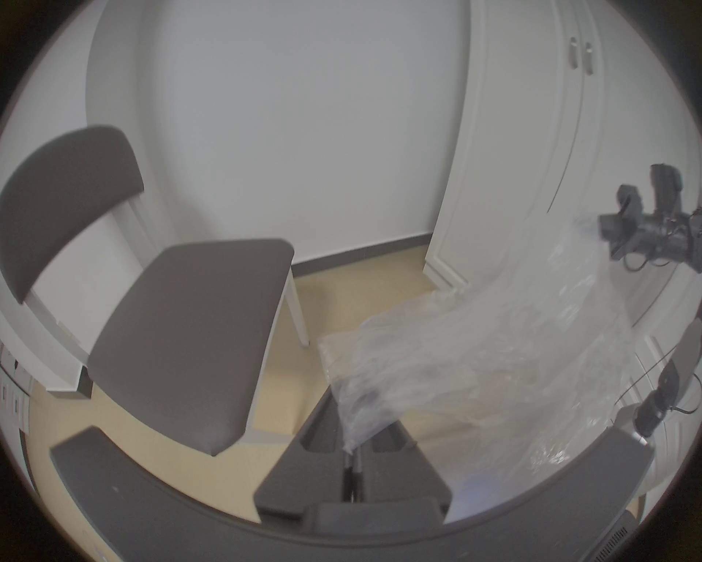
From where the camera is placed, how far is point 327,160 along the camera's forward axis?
63.0cm

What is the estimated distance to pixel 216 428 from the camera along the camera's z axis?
13.5 centimetres

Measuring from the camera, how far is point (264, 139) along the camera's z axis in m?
0.492

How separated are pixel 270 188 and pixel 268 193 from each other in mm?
18

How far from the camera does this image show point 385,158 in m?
0.707

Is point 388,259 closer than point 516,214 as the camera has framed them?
No

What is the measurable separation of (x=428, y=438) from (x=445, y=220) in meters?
0.809

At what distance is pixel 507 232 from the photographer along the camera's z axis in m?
0.503

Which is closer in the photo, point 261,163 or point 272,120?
point 272,120

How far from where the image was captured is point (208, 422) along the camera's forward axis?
137 mm

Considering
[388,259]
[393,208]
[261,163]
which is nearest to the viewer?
[261,163]

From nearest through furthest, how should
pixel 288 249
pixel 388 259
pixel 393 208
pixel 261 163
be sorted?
pixel 288 249 < pixel 261 163 < pixel 393 208 < pixel 388 259

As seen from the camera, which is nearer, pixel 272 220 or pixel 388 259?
pixel 272 220

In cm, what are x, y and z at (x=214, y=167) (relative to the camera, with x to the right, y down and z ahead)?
(-44.8, -37.3, 47.5)

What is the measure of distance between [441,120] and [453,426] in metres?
1.198

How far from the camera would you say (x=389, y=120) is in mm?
597

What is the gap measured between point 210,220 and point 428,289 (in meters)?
0.997

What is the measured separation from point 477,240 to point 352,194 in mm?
539

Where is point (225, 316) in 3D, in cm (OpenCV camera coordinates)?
(-18.0, 5.0, 23.8)

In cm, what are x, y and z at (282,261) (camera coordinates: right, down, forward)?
(-12.9, -3.8, 34.4)

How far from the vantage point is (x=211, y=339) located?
208mm

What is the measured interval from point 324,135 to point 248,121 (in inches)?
10.41

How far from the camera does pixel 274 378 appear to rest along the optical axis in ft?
1.884
